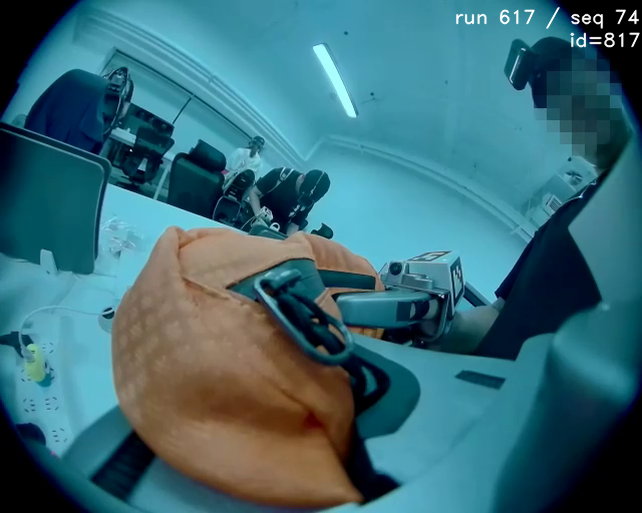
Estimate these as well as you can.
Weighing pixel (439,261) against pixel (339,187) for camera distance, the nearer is pixel (439,261).
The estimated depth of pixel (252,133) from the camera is 2.3 meters.
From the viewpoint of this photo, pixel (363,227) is 2.2 meters away.
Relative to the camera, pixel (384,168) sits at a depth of 2.3 meters.
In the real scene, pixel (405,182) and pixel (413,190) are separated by 0.2 meters, point to point.
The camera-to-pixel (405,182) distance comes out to 2.1 meters.
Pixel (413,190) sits 2.0 meters from the camera.
